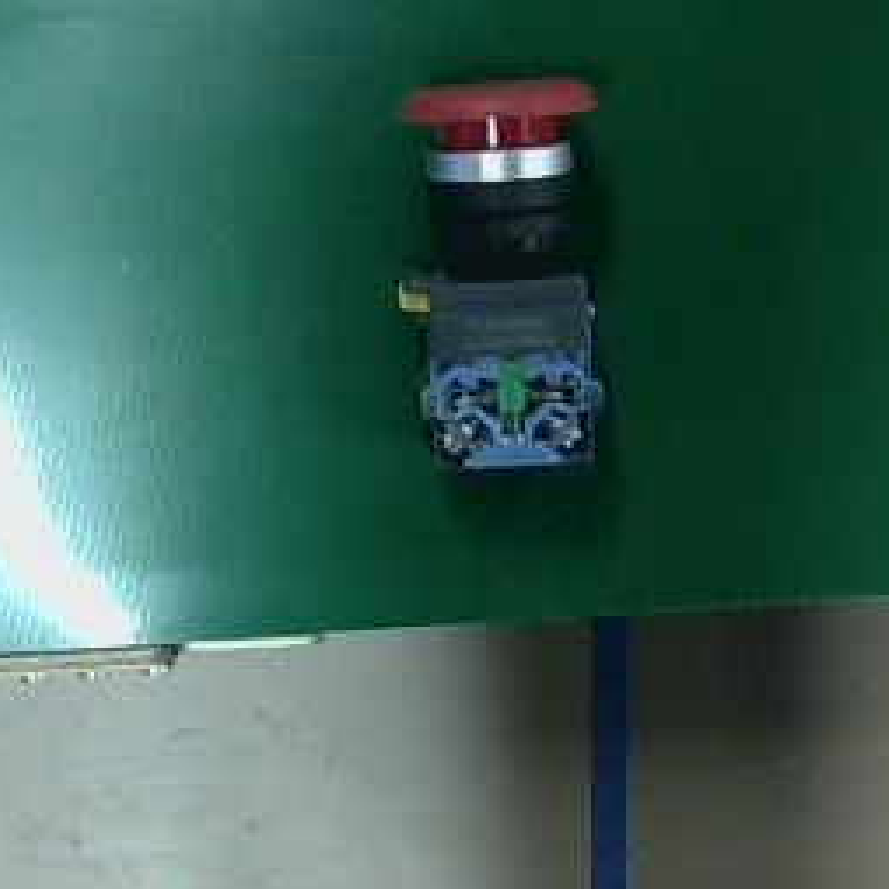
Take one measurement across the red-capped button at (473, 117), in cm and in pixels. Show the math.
Real span ≈ 3.9 cm
Edge pixels: (408, 121), (589, 110)
Apparent span = √((589 − 408)² + (121 − 110)²) = 181 px
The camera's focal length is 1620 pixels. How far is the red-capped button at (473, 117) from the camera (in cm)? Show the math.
Depth = focal length × real span ÷ apparent span = 1620 × 3.9 ÷ 181 = 34.9 cm
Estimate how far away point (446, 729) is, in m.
0.451
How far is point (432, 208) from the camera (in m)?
0.350
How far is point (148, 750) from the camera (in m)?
0.452
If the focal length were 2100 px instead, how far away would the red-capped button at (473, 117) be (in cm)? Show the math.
Depth = focal length × real span ÷ apparent span = 2100 × 3.9 ÷ 181 = 45.2 cm
